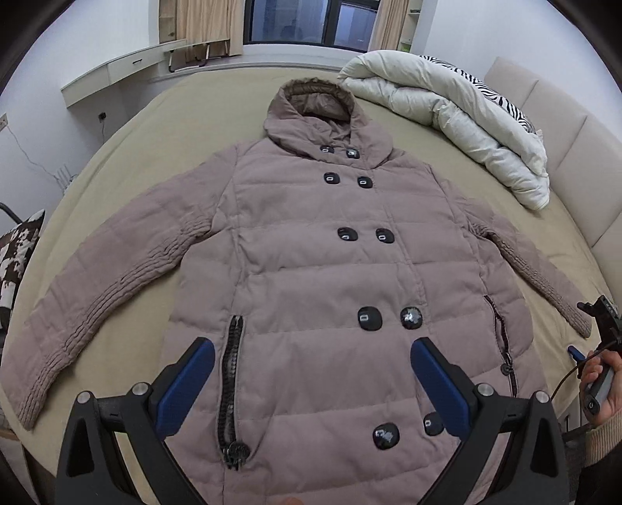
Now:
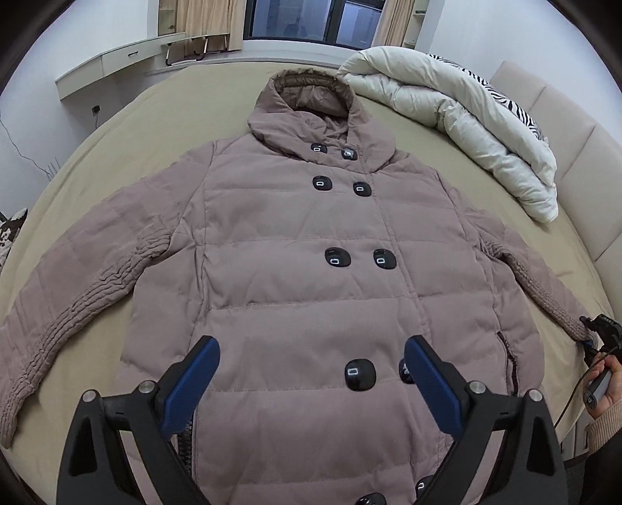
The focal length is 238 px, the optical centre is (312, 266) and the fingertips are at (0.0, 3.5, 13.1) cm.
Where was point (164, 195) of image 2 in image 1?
[199, 189]
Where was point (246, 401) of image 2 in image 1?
[281, 340]
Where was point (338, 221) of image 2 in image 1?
[346, 207]
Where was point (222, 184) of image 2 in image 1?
[249, 180]
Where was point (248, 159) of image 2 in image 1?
[268, 159]
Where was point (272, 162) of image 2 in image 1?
[289, 161]
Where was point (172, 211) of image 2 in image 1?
[209, 201]
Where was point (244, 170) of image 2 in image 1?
[266, 169]
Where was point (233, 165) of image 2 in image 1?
[256, 164]
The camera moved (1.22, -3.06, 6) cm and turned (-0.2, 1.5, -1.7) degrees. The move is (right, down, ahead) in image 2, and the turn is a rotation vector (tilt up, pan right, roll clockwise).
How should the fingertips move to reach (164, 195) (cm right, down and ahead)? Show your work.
Match in image 1: (199, 189)
Lens distortion: too large to triangulate
Estimated depth: about 24.0 cm
Right of the camera: about -18.0 cm
Down from the camera: about -8.7 cm
Offset = (right, down, depth) - fingertips = (-18.0, -8.7, 24.0) - (0.0, 3.5, 13.1) = (-18.0, -12.2, 10.9) cm
Would the fingertips close on that exact spot? no
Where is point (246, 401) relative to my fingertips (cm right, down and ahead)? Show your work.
Match in image 1: (281, 340)
Lens distortion: too large to triangulate
Estimated depth: about 14.3 cm
Right of the camera: about -4.6 cm
Down from the camera: about 9.5 cm
Offset = (right, down, depth) - fingertips = (-4.6, 9.5, 14.3) - (0.0, 3.5, 13.1) = (-4.6, 6.0, 1.2) cm
Would the fingertips close on that exact spot? no
